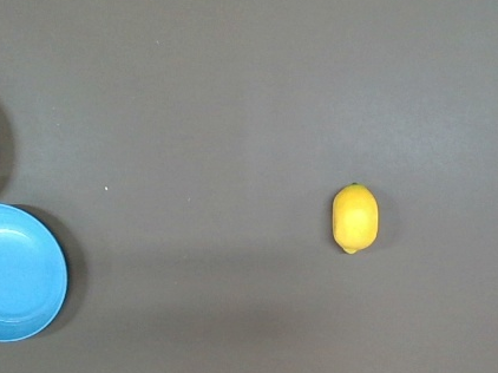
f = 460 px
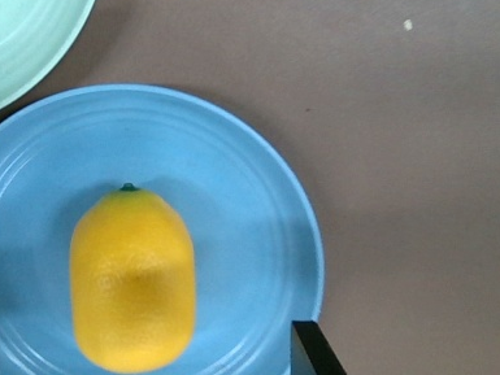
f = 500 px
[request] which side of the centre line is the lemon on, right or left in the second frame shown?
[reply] left
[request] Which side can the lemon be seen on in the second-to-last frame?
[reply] right
